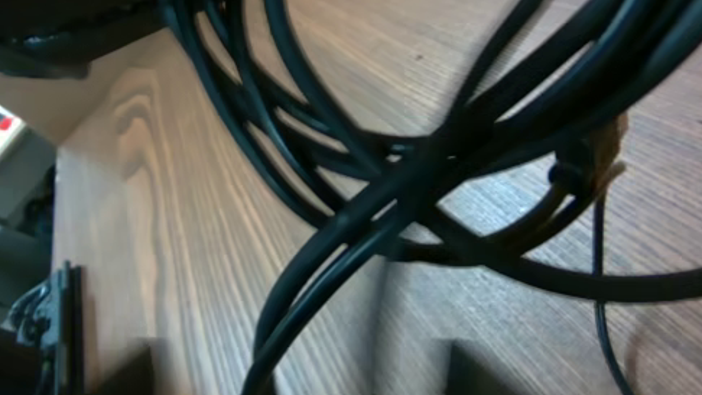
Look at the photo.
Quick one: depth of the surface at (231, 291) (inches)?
about 13.2 in
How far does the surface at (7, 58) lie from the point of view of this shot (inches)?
about 3.1 in
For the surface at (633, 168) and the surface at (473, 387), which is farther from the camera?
the surface at (633, 168)
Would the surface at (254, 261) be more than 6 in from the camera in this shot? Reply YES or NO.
YES
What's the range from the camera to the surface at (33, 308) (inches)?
about 17.6 in
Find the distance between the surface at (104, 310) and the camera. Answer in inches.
about 16.8 in
